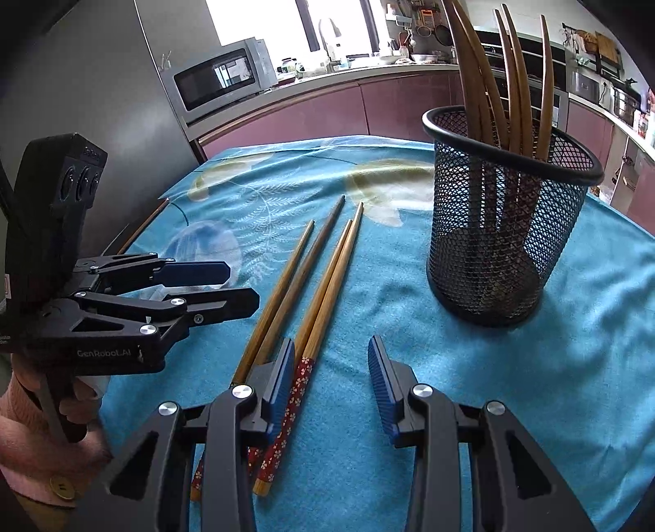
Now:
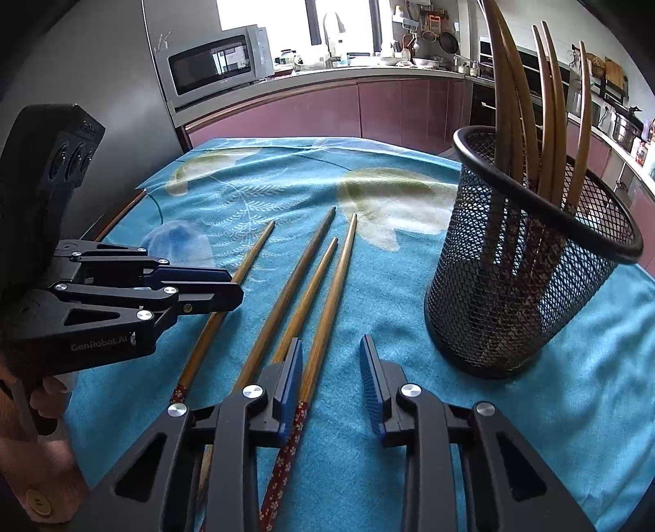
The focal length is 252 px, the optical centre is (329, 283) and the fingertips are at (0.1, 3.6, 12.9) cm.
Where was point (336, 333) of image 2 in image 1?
[349, 295]
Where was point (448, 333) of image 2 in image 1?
[448, 287]
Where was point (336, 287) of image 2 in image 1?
[344, 260]
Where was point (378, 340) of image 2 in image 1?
[387, 298]
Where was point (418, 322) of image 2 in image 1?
[421, 281]
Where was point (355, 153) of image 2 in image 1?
[361, 149]
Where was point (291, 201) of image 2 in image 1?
[305, 194]
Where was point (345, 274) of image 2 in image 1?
[352, 249]
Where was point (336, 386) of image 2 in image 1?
[351, 339]
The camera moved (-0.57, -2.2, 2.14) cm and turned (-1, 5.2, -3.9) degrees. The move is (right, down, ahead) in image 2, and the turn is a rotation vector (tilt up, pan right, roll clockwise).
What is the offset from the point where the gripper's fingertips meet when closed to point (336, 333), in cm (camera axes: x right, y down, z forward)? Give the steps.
In image 1: (349, 295)
Lens distortion: small
Without the rotation = (349, 295) rotated by (1, -5.2, 3.9) degrees = (325, 291)
Disparity in y = 291 − 333 = -42 px
Pixels from centre = 291 − 283 = 8 px
Depth = (focal length × move down − pixels from centre × move ahead) ÷ disparity = (252 × (-2.2) − 8 × 2.14) ÷ (-42) = (-554.4 − 17.12) ÷ (-42) = -571.52 ÷ (-42) = 13.6 cm
Right of the camera = (x − centre x) × depth ÷ focal length = (336 − 329) × 13.6 ÷ 252 = 0.4 cm
Down from the camera = (y − centre y) × depth ÷ focal length = (333 − 283) × 13.6 ÷ 252 = 2.7 cm
Offset = (right, down, depth) − fingertips = (0.4, 2.7, 13.6) − (0.1, 3.6, 12.9) = (0.3, -0.9, 0.7) cm
Between the fingers? maybe
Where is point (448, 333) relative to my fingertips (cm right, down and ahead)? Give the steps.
In image 1: (448, 287)
Lens distortion: too large to triangulate
Estimated depth ≈ 11.3 cm
Right of the camera ≈ 5.9 cm
Down from the camera ≈ 2.5 cm
Offset = (right, down, depth) − fingertips = (5.9, 2.5, 11.3) − (0.1, 3.6, 12.9) = (5.8, -1.1, -1.6) cm
Between the fingers? no
